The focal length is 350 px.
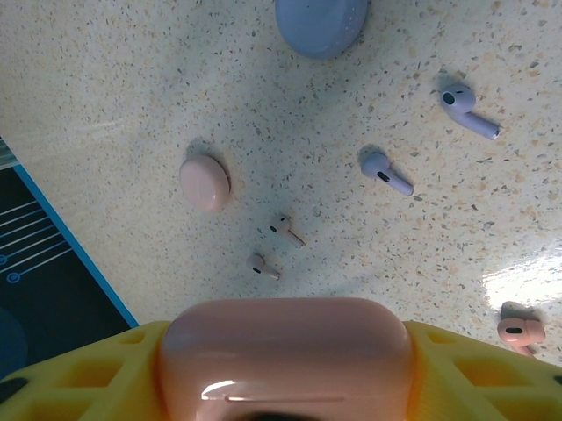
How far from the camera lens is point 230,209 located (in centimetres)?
30.2

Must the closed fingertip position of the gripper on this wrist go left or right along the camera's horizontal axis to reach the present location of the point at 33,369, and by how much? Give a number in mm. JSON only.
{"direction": "left", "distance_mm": 51}

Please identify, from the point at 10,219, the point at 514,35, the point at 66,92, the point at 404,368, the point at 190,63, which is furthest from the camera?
the point at 10,219

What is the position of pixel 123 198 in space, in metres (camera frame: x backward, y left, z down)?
(-0.411, 0.191, -0.019)

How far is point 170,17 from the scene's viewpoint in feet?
0.819

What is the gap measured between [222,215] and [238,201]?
0.098 ft

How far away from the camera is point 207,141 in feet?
0.927

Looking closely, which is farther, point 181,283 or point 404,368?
point 181,283

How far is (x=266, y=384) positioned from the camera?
0.070 m

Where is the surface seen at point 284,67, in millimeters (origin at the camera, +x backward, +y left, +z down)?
(-213, -2, -91)

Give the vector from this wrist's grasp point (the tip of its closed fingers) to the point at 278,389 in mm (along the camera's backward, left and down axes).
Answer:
(23, 2, 2)

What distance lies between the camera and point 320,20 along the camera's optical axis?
0.554 feet

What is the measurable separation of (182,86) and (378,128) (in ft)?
0.536

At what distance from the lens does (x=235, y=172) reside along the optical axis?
10.97 inches

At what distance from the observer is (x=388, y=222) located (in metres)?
0.217

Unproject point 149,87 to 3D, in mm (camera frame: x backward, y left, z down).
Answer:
(-296, 115, -110)

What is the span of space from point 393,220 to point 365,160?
44mm

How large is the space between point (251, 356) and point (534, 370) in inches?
2.20

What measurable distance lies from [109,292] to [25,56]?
1.288ft

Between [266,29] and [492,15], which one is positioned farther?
[266,29]

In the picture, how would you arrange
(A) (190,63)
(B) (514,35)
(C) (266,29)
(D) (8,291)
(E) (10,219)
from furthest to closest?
(E) (10,219) > (D) (8,291) > (A) (190,63) > (C) (266,29) > (B) (514,35)

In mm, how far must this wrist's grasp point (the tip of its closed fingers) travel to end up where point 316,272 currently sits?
182

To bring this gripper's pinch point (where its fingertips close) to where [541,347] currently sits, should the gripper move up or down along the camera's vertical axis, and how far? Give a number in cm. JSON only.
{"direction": "down", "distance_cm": 4.1}

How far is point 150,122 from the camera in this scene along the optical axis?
31.6 cm

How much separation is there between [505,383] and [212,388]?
2.40 inches

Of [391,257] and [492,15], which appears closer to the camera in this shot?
[492,15]

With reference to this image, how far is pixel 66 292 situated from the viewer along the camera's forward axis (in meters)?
0.599
